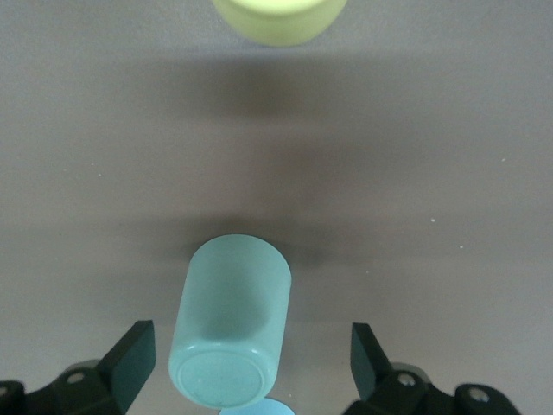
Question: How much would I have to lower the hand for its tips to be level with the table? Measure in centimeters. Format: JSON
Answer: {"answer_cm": 7.5}

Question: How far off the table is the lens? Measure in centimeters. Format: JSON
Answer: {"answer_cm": 19.6}

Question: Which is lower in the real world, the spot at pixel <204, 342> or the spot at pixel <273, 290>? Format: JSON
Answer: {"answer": "spot at pixel <273, 290>"}

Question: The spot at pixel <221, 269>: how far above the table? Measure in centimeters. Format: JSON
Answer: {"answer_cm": 2.9}

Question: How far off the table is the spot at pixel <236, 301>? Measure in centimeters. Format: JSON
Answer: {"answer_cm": 5.4}

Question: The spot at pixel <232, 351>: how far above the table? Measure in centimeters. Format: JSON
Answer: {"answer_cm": 8.2}

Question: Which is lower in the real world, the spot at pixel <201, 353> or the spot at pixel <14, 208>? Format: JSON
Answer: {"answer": "spot at pixel <14, 208>"}

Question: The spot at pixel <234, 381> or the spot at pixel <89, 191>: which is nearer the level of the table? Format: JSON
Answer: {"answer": "spot at pixel <89, 191>"}

